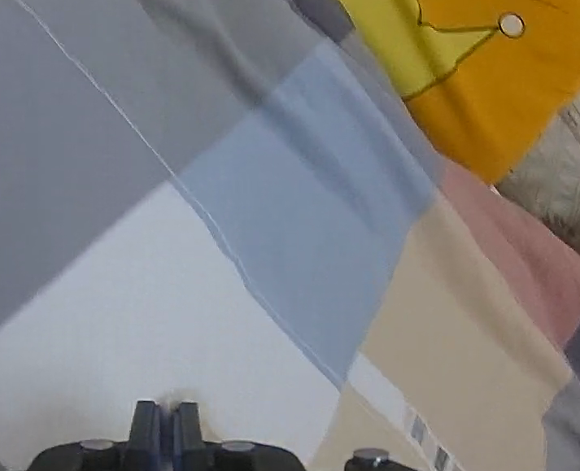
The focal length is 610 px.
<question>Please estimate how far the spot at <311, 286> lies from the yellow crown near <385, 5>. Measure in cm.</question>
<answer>40.1cm</answer>
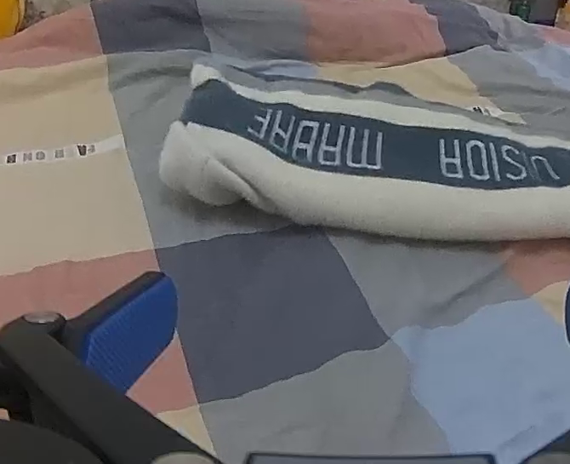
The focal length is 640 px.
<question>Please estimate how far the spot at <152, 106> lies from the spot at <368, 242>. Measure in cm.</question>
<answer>38.3cm</answer>
